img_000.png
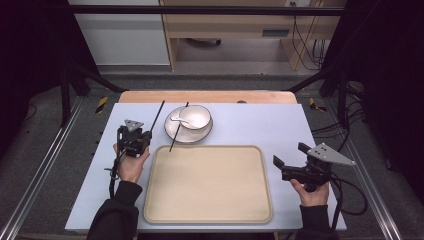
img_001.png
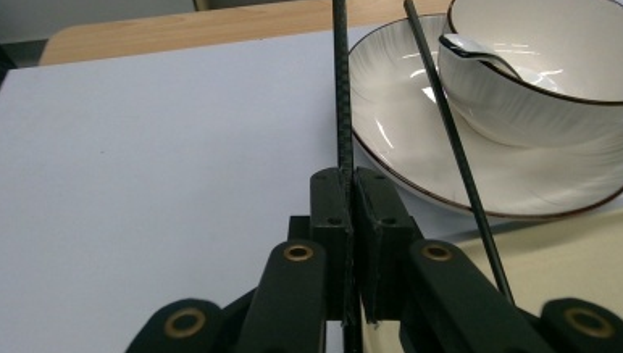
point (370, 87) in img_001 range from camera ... 25.0 centimeters
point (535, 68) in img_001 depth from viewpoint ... 22.7 centimeters
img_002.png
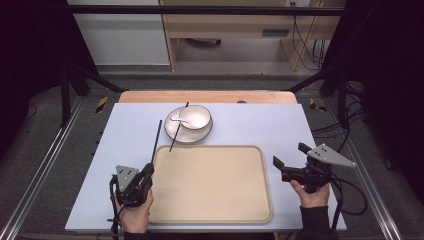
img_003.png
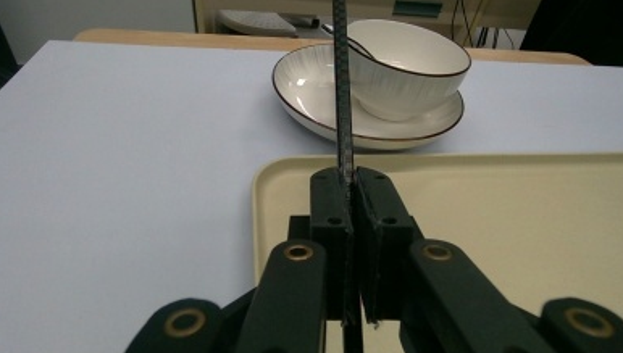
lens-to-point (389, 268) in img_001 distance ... 7.7 centimeters
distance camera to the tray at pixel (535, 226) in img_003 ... 25.7 centimeters
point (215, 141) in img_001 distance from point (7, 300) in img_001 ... 13.8 centimeters
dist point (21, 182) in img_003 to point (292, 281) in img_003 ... 26.1 centimeters
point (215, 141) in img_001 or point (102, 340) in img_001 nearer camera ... point (102, 340) in img_001
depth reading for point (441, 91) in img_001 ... 21.1 centimeters
